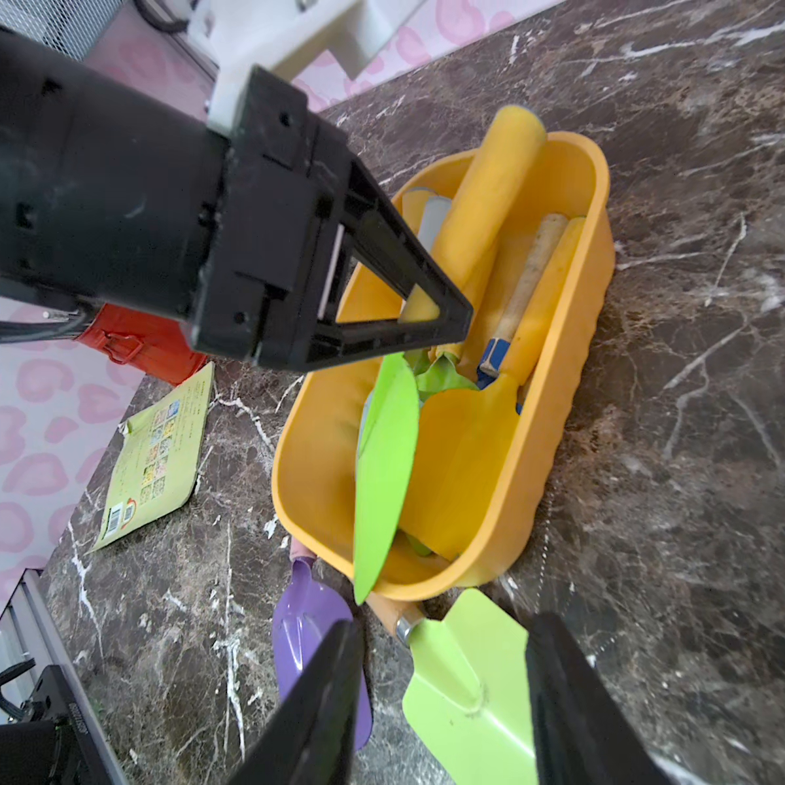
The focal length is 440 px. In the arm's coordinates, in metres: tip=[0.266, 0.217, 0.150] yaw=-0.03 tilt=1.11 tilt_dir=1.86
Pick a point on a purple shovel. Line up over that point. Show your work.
Purple shovel: pixel (311, 606)
Spot straight below the gripper: (610, 667)
Offset right in the picture: about -0.163 m
Offset up in the picture: about 0.031 m
Picture right, in the arm's axes = (cos(yaw), sin(yaw)) = (cos(-0.03), sin(-0.03)) = (1.000, -0.030)
Picture up, in the arm's axes = (-sin(yaw), cos(yaw)) = (0.030, 1.000)
Move = offset right * picture right + offset up * picture up = -0.163 * (1.000, -0.030) + 0.031 * (0.030, 1.000) = (-0.162, 0.036) m
New position = tip + move = (0.266, 0.217) + (-0.162, 0.036) = (0.104, 0.253) m
Distance to move = sqrt((-0.162)^2 + 0.036^2) = 0.166 m
Lined up before moving (within 0.02 m)? 0.166 >= 0.02, so no
